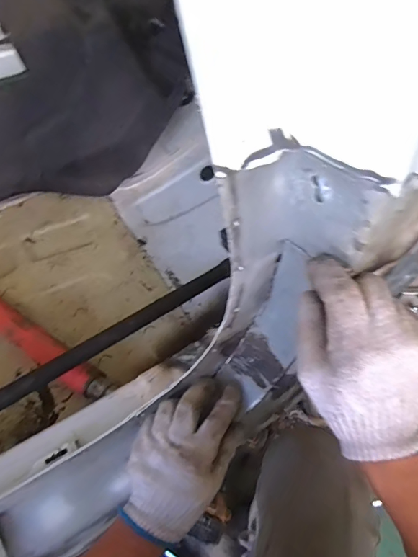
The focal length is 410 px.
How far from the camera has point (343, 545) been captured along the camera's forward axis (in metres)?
0.408

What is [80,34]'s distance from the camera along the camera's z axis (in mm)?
773

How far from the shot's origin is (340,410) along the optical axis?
27.0 cm

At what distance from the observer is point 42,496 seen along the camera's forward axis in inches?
17.95

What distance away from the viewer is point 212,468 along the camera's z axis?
1.357 ft

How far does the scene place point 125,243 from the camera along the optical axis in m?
0.757

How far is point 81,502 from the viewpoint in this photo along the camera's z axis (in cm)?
45.4

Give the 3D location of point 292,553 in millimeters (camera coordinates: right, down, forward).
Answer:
(93, 302, 432)

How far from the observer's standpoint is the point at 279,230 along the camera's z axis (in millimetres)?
329

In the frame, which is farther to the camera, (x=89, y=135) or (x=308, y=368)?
(x=89, y=135)

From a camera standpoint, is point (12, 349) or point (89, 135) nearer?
point (12, 349)

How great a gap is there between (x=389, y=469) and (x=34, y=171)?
796 mm

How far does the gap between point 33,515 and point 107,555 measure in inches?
4.29

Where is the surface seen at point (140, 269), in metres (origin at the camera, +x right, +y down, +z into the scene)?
(-0.113, -0.014, 0.722)

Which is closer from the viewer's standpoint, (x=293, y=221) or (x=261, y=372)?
(x=293, y=221)

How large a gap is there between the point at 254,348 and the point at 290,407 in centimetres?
18.9

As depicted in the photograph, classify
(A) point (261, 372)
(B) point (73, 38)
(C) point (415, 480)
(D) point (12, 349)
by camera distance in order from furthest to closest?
(B) point (73, 38) → (D) point (12, 349) → (A) point (261, 372) → (C) point (415, 480)

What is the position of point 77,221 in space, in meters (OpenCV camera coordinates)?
(-0.243, -0.106, 0.809)

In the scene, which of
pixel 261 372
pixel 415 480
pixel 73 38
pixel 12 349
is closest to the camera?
pixel 415 480

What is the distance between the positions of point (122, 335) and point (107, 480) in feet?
0.640

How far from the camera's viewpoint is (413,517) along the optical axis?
260mm

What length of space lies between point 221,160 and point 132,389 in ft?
1.148

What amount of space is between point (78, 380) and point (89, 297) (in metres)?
0.168
